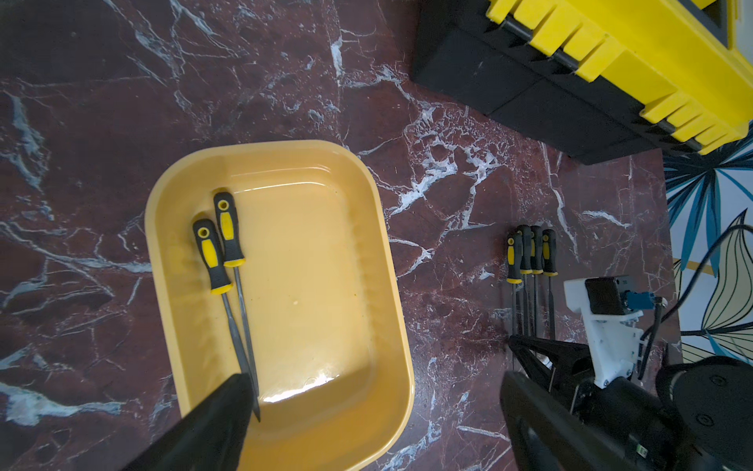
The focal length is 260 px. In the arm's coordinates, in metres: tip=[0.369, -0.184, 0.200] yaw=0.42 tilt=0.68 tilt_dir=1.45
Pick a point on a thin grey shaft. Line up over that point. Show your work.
Thin grey shaft: pixel (241, 301)
Spot straight below the gripper: (306, 307)
Error right in the picture ≈ -0.057 m
Error up in the picture ≈ 0.009 m
Picture right, in the arm's axes = (cos(yaw), sin(yaw)) = (cos(0.42), sin(0.42)) = (0.913, 0.408)
Picture up, in the arm's axes = (-sin(yaw), cos(yaw)) = (-0.408, 0.913)
Move = error right · picture right + error up · picture up = -0.057 · (0.913, 0.408) + 0.009 · (-0.408, 0.913) = (-0.056, -0.015) m
Target = tip + move = (0.369, -0.184) + (-0.056, -0.015) = (0.313, -0.199) m
Distance to move = √((-0.056)² + (-0.015)²) = 0.058 m
Already lined up (within 0.02 m)? 0.058 ≥ 0.02, so no
